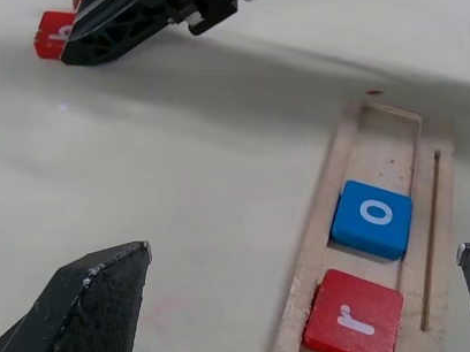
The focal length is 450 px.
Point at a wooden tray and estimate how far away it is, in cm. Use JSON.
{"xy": [395, 150], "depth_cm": 23.3}
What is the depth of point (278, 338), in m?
0.161
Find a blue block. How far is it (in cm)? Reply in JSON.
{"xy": [372, 215], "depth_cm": 19.4}
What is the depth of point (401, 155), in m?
0.231
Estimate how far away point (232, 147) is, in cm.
22.1
